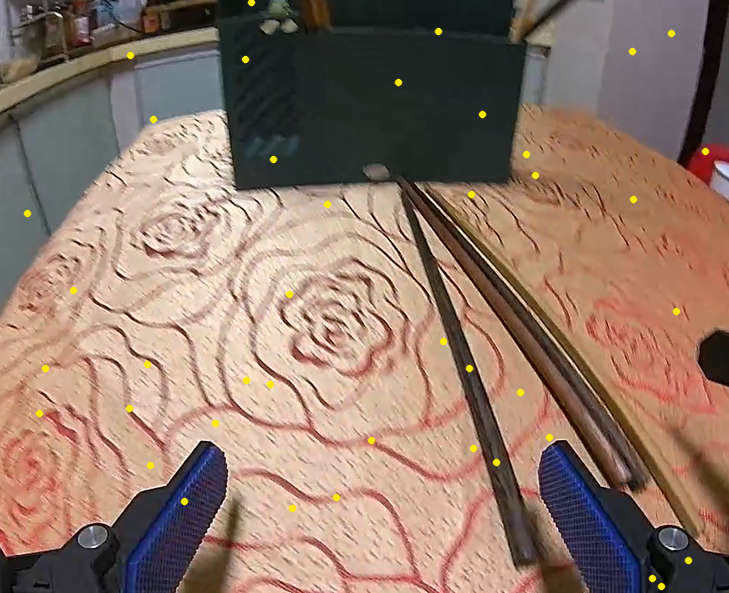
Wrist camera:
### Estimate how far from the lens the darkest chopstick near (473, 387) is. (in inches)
Looks like 6.3 inches.

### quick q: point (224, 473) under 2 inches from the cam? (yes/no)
No

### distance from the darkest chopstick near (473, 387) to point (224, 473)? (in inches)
About 3.8 inches apart.

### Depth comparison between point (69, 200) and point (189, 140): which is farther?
The farther one is point (69, 200).

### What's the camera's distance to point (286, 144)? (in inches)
Point (286, 144) sits about 11.4 inches away.

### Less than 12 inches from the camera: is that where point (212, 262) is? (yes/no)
Yes

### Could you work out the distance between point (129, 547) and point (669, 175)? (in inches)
Roughly 21.3 inches in a straight line.

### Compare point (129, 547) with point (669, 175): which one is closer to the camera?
Closer: point (129, 547)

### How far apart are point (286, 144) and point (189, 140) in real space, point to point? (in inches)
Just about 7.9 inches.

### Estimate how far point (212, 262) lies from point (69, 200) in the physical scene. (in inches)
32.7 inches

